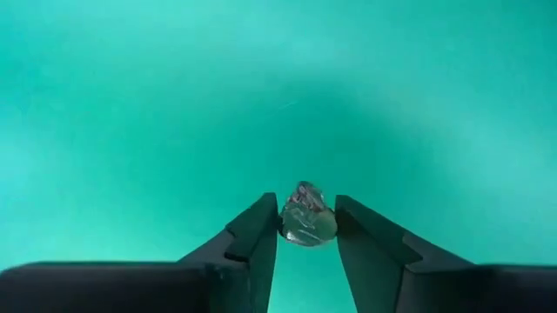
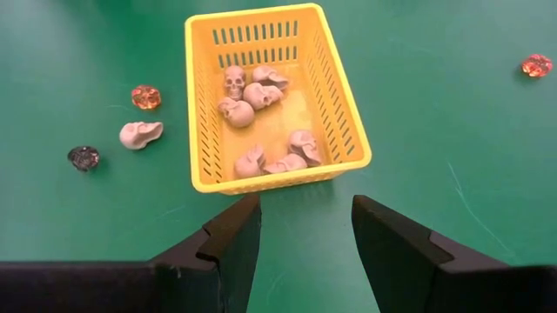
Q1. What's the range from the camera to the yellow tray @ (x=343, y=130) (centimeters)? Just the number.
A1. 20.5

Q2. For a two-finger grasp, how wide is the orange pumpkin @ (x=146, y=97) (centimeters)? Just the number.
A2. 2.4

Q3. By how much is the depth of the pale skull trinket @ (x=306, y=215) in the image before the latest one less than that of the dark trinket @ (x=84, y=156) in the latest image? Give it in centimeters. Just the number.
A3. 13.5

